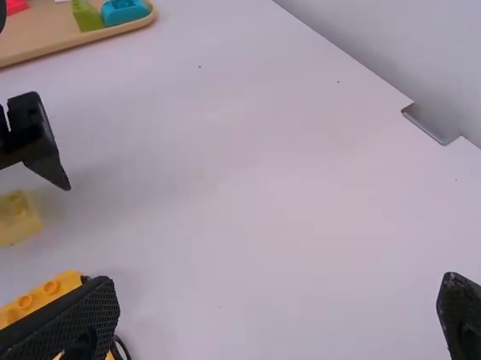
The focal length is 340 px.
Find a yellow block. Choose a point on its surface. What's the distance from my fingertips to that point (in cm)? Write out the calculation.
Where the fingertips would meet: pixel (276, 293), depth ≈ 9.5 cm
Yellow block: pixel (17, 219), depth ≈ 26.1 cm
Ahead = object depth - fingertip depth = 26.1 - 9.5 = 16.6 cm
Right of the fingertips ≈ -20.3 cm
Down from the fingertips ≈ 0.3 cm
Total distance = sqrt(ahead^2 + right^2 + down^2) = sqrt(16.6^2 + (-20.3)^2 + 0.3^2) = 26.2 cm
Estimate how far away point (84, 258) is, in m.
0.26
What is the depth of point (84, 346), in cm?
8.2
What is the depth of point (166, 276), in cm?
25.8
